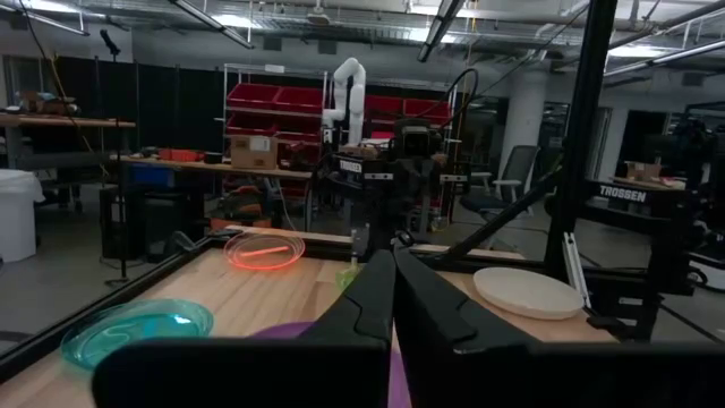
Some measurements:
| the point at [20, 325] depth value | 2.00 metres |
| the point at [519, 35] camera range | 4.62 metres |
| spatial distance the point at [687, 227] to the point at [83, 296] | 3.01 metres |
| the point at [83, 296] camera depth | 2.36 metres |
| the point at [486, 125]-the point at [582, 309] closer to camera | The point at [582, 309] |
| distance from camera to the point at [347, 25] | 4.64 metres |
